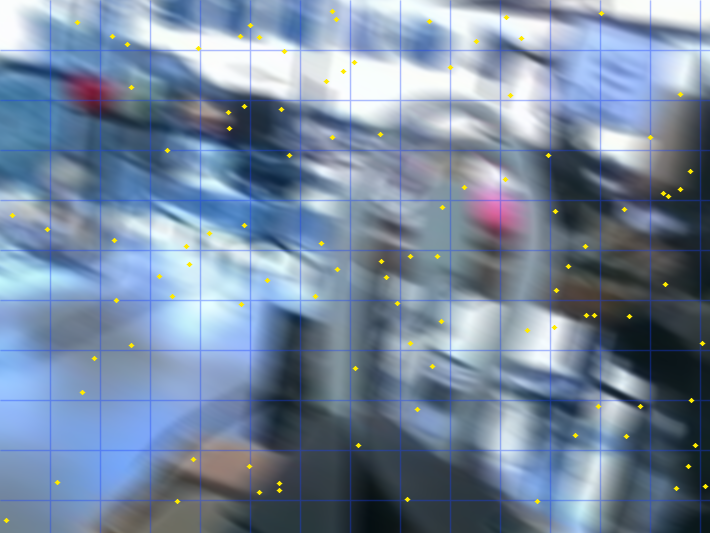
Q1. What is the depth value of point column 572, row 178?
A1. 1.79 m, roughly.

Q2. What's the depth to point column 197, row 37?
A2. Its depth is about 4.56 m.

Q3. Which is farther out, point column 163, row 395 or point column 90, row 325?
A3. Point column 90, row 325 is deeper.

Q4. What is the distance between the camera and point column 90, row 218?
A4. Around 3.89 m.

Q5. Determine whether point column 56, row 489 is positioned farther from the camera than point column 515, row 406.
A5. No

